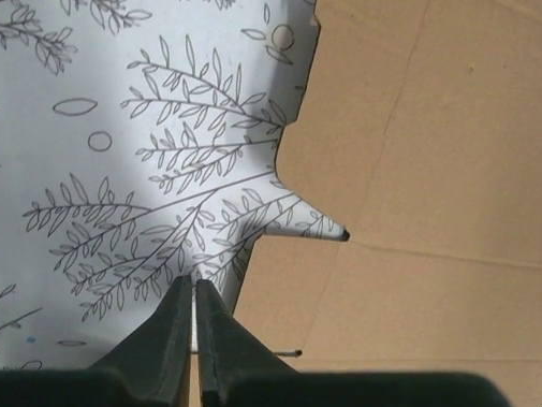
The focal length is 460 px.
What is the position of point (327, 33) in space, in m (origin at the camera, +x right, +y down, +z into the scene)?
(0.016, -0.050, 0.144)

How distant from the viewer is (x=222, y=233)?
0.150 meters

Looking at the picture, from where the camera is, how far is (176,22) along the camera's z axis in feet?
0.411

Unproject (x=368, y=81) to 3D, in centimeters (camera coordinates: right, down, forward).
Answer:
(3.1, -3.9, 15.7)

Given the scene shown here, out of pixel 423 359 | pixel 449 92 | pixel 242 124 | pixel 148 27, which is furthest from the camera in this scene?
pixel 423 359

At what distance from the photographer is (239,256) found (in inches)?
6.14

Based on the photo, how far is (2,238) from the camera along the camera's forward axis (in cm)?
11.7

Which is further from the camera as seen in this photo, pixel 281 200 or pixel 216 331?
pixel 281 200

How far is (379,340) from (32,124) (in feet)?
0.512

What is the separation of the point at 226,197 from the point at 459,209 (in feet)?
0.329

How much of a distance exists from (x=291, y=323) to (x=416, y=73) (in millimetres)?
97

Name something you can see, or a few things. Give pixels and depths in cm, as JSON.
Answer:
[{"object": "cardboard", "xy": [477, 160], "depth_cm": 19.1}]

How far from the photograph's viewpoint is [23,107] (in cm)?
11.2

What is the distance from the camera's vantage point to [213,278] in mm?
153

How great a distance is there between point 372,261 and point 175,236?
8.0 cm

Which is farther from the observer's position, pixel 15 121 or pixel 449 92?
pixel 449 92

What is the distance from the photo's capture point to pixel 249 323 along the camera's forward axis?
6.41 inches

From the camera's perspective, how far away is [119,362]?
0.077 meters
